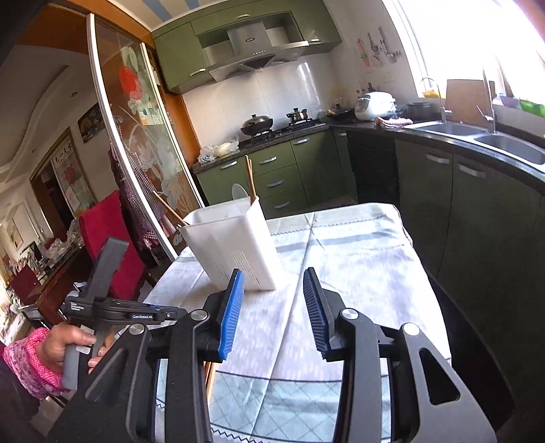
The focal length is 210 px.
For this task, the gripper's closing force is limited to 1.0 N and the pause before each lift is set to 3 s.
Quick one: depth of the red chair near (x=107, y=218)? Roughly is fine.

91 centimetres.

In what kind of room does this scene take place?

The scene takes place in a kitchen.

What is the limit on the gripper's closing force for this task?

1.0 N

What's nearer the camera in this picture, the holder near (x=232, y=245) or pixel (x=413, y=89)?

The holder near (x=232, y=245).

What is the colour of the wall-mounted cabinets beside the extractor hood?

Olive green

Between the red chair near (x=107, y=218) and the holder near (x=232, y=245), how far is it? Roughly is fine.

105 centimetres.

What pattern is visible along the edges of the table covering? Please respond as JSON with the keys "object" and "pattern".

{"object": "table covering", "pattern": "small repeated dark motifs"}

